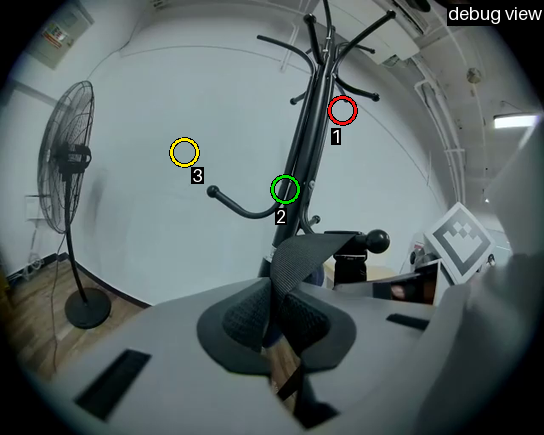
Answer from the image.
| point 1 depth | 80.9 cm |
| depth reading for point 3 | 59.7 cm |
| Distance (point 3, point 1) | 119.8 cm |
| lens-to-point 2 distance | 20.4 cm |
